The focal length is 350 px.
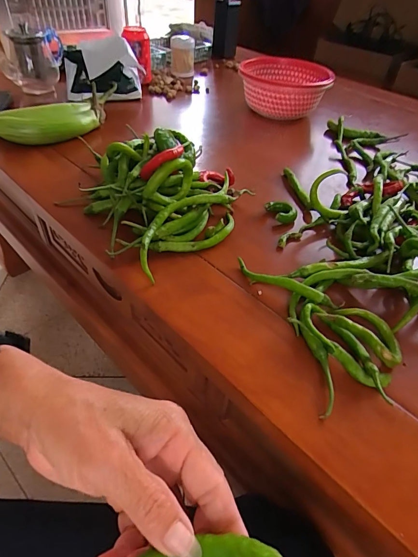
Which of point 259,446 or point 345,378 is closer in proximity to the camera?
point 345,378

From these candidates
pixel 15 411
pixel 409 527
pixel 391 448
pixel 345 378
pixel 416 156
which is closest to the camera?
pixel 15 411

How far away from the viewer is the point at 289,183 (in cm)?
52.7

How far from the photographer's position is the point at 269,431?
41.6cm

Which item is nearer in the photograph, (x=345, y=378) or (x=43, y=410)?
(x=43, y=410)

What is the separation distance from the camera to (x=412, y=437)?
0.867 feet

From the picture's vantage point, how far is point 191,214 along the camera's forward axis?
1.301 ft

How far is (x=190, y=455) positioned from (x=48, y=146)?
53.2 centimetres

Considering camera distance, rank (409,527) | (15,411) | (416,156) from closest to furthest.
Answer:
(15,411) < (409,527) < (416,156)

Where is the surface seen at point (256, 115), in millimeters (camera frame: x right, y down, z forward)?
(97, -335, 723)

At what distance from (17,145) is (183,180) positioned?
31.4cm

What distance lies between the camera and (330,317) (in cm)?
31.5

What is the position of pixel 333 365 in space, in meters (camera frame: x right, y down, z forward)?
(0.107, 0.074, 0.301)

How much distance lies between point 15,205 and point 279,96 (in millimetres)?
553

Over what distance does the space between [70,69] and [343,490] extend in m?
0.787

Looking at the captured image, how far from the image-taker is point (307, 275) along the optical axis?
0.363 m

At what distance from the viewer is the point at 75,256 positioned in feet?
1.848

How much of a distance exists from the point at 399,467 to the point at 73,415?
0.736ft

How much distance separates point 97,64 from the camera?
0.652 m

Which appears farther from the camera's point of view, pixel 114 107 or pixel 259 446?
pixel 114 107

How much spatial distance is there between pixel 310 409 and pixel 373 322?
0.102 meters

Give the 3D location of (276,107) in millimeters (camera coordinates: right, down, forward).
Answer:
(128, -324, 667)

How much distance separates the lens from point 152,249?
38.4 centimetres
